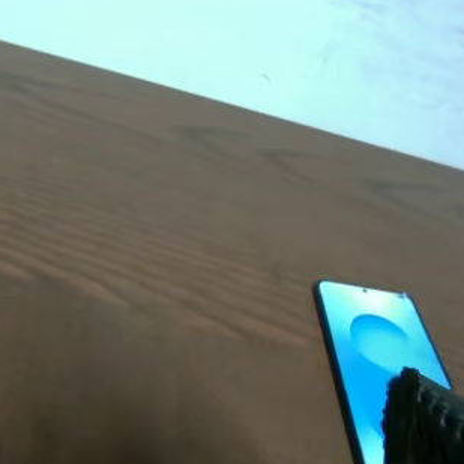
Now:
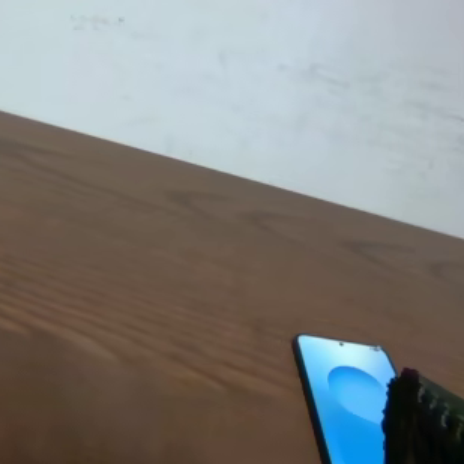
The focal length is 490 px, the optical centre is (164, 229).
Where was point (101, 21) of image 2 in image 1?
out of view
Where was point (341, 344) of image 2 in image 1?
[365, 291]
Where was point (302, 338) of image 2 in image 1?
[324, 284]
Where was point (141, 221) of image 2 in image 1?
[154, 160]
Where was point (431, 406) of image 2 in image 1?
on the gripper
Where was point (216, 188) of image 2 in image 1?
[234, 124]
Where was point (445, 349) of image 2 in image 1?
out of view
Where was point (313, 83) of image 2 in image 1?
[342, 7]
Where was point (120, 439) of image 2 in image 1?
[132, 389]
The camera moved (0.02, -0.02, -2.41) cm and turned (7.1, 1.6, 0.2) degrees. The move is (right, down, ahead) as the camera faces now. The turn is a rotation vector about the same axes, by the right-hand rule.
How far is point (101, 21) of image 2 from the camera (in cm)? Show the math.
In image 1: out of view, so can't triangulate
Depth by eye ≈ 55.4 cm
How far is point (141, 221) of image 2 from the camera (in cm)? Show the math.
In image 1: (154, 160)
Lens distortion: small
Without the rotation = (154, 160) rotated by (-7.1, -1.6, -0.2) degrees = (140, 221)
Disparity in x = 140 - 141 = -1 px, too small to triangulate
Depth by eye ≈ 47.5 cm
